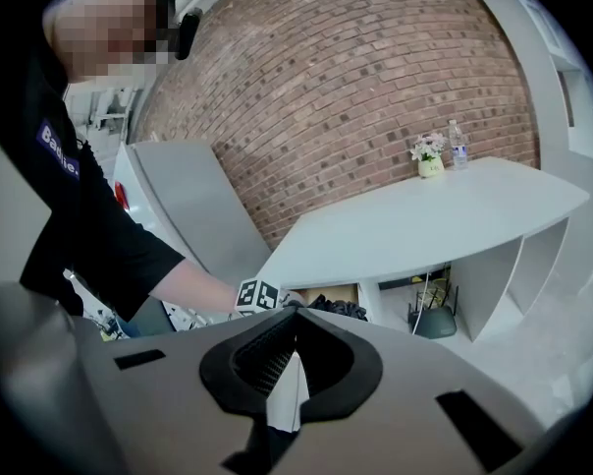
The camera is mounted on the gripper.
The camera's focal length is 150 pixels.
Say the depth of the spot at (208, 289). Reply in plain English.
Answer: Relative to the camera, the spot at (208, 289) sits at a depth of 28.0 cm.
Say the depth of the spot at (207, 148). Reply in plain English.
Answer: Relative to the camera, the spot at (207, 148) sits at a depth of 80.0 cm.
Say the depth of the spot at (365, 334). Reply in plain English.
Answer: Relative to the camera, the spot at (365, 334) sits at a depth of 6.8 cm.
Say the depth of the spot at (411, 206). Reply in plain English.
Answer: Relative to the camera, the spot at (411, 206) sits at a depth of 43.8 cm.
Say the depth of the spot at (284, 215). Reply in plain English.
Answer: Relative to the camera, the spot at (284, 215) sits at a depth of 100.2 cm.
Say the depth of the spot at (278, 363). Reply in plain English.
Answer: Relative to the camera, the spot at (278, 363) sits at a depth of 8.3 cm.
